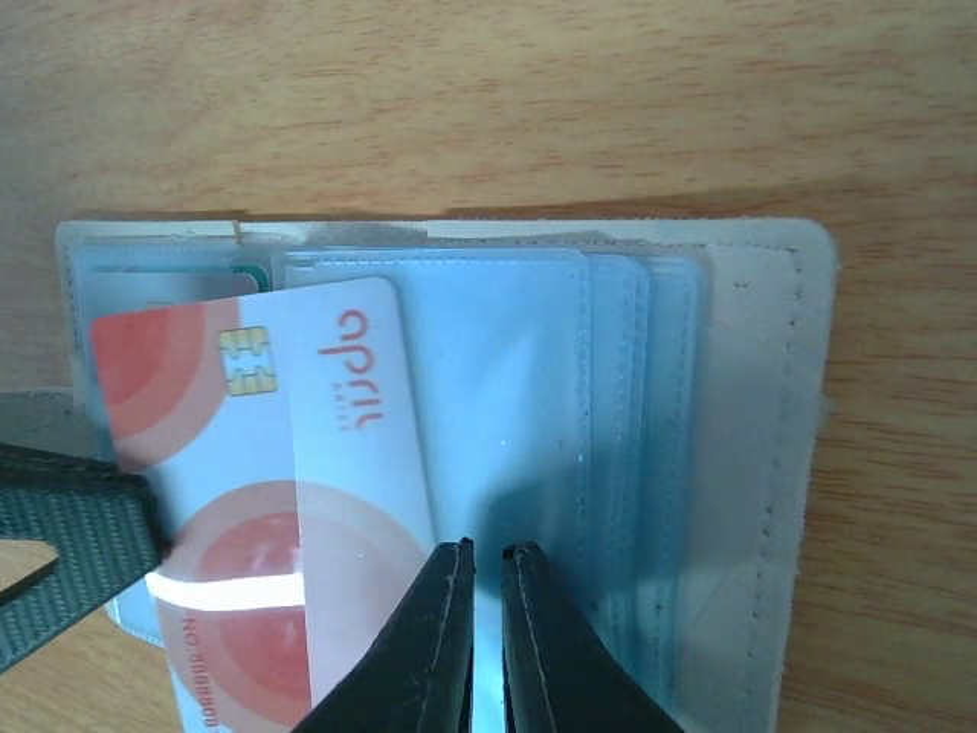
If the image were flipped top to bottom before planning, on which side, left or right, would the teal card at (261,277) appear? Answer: Left
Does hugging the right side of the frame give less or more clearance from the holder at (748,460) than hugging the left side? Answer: Less
